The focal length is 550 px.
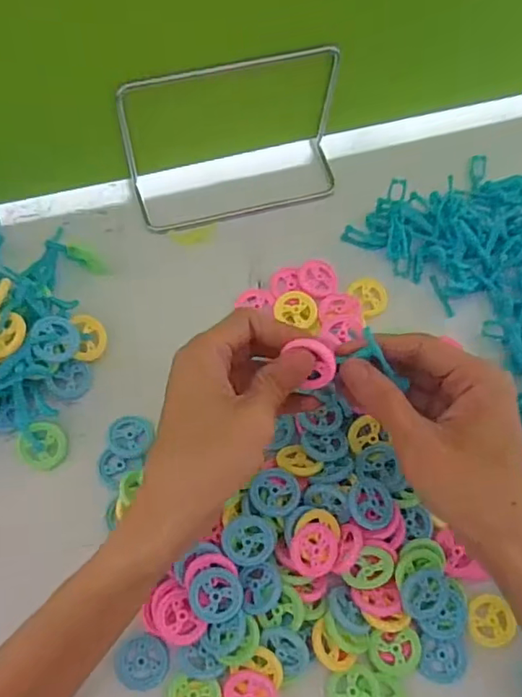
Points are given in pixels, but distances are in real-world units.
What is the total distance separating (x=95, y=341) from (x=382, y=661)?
0.265 meters

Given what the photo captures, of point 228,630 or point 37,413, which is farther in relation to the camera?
point 37,413

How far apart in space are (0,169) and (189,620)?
36.1cm

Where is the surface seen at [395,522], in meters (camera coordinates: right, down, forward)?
(0.078, 0.102, 0.310)

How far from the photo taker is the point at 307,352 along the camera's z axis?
282mm

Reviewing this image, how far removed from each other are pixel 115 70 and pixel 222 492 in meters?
0.396

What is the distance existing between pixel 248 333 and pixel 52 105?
29.8 cm

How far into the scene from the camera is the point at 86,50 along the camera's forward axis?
0.469 meters

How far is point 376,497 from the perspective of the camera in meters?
0.313

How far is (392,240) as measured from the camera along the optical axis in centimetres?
41.5

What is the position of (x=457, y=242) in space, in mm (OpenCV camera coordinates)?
(138, -72, 408)

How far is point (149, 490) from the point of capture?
0.795ft

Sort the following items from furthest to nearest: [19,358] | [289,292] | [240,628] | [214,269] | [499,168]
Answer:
[499,168] > [214,269] > [289,292] > [19,358] > [240,628]

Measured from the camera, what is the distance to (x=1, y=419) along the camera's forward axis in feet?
1.126

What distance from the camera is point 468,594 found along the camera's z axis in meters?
0.312

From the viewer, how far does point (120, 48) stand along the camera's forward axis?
0.484 meters

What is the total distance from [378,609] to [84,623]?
6.51 inches

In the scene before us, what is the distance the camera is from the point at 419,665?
0.976 feet

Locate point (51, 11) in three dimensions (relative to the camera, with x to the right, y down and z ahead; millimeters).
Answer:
(-160, -251, 447)

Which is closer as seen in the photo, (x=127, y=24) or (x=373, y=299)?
(x=373, y=299)

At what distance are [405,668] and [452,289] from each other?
0.825 feet

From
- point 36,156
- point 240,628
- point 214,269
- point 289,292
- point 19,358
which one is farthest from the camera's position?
point 214,269

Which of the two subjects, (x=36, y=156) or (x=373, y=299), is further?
(x=36, y=156)
